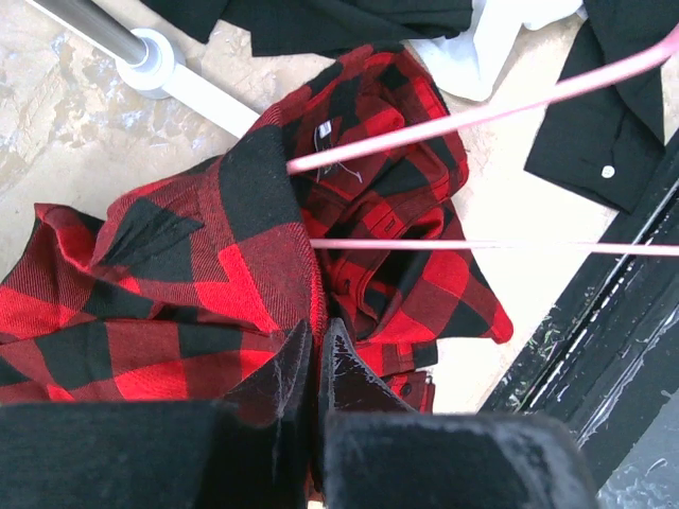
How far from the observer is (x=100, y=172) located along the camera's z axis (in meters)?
0.414

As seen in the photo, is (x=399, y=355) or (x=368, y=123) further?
(x=399, y=355)

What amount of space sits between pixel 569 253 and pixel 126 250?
39.7 cm

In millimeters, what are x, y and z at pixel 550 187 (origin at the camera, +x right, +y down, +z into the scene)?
(205, -71, 409)

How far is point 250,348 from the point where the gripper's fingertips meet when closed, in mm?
147

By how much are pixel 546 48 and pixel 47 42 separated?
492 millimetres

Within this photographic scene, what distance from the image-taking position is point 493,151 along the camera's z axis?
1.334ft

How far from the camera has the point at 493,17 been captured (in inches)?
14.05

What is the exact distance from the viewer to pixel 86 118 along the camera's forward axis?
1.346 ft

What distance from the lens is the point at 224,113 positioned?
0.388 m

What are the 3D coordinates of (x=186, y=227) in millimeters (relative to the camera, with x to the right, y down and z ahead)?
(-70, -14, 183)

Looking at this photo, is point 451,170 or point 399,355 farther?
point 399,355

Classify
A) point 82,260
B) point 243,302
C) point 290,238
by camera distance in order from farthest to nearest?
point 82,260 > point 243,302 > point 290,238

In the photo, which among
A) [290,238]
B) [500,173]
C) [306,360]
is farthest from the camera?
[500,173]

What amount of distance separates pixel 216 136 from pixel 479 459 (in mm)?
426

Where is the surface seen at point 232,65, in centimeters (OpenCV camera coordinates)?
(-11.0, -19.0, 40.4)

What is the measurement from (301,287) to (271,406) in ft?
0.240

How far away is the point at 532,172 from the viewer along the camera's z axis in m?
0.406

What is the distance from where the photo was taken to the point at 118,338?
24.9 cm

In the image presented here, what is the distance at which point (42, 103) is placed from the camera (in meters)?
0.410

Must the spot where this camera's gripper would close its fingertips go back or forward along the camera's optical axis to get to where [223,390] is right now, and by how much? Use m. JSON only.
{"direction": "forward", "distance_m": 0.113}

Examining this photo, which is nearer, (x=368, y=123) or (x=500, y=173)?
(x=368, y=123)

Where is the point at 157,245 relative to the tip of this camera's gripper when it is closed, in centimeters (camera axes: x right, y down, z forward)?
(-7.9, -3.1, 4.2)

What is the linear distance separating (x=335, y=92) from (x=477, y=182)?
0.802 ft

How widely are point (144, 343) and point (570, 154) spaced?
0.405 m

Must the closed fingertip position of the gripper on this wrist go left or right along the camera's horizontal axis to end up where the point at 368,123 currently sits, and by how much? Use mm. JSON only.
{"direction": "right", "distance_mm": 24}

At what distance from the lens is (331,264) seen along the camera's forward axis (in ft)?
0.885
